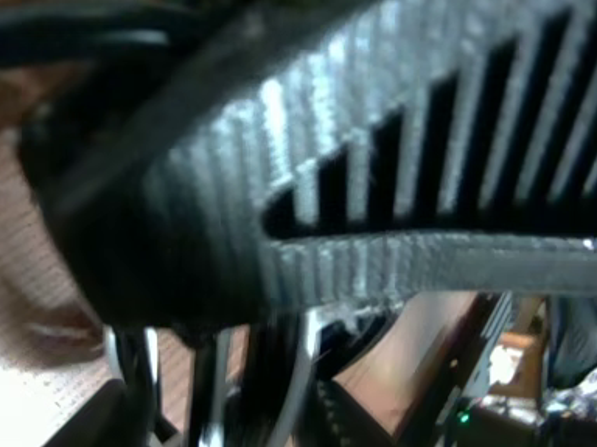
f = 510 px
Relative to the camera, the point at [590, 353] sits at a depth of 74 inches.
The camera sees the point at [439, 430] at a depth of 18 inches.
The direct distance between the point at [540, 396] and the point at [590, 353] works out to 9 inches.
